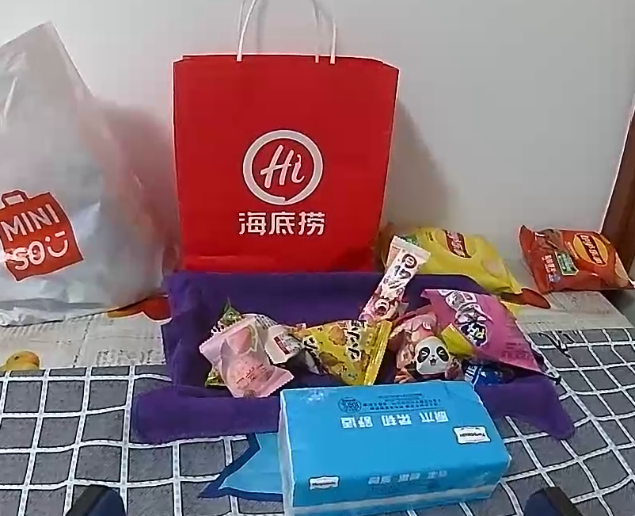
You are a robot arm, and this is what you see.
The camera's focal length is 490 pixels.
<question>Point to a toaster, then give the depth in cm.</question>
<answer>I can't tell, because I don't see any toaster.</answer>
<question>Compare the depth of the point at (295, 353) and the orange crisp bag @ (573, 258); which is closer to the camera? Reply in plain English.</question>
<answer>The point at (295, 353) is the nearer one.</answer>
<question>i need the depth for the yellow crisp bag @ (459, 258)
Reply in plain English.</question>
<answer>Looks like 62.0 cm.</answer>
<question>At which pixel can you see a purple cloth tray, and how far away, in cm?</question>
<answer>(189, 412), 34.9 cm</answer>
